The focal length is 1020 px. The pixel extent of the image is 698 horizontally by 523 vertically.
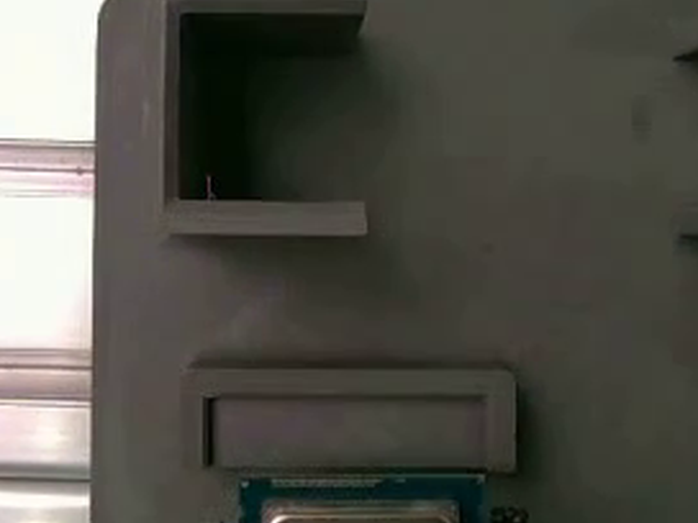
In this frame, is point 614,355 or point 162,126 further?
point 614,355

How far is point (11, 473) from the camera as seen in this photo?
19.6 centimetres

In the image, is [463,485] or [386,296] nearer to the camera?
[463,485]

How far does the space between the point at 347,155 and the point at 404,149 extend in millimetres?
11

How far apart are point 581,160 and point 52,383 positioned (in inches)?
4.29

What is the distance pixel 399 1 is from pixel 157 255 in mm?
65

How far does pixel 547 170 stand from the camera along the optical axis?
191 millimetres

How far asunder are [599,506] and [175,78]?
0.365ft

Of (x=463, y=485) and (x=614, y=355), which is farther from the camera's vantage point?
(x=614, y=355)

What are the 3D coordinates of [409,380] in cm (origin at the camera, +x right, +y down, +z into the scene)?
(1.0, 2.1, 18.1)

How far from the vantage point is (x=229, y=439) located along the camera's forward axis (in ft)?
0.59

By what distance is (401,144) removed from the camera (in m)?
0.19

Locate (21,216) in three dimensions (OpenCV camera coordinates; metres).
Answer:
(-0.063, -0.009, 0.192)

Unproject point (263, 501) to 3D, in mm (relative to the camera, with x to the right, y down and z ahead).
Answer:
(-13, 35, 153)

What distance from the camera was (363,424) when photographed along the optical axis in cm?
18.1

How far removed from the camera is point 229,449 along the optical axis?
18.0cm

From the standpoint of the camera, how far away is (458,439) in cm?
18.2

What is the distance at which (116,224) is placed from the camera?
18.7 centimetres

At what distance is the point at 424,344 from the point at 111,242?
0.06 m

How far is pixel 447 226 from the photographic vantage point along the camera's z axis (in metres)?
0.19

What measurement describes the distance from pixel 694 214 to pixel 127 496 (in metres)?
0.12
